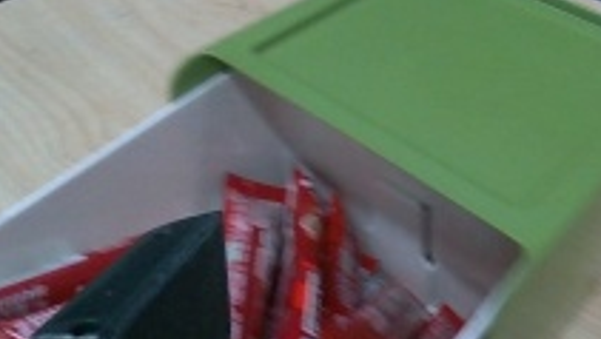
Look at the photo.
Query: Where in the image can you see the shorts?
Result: I can't find the shorts in this picture.
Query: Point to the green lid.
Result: (448, 61)
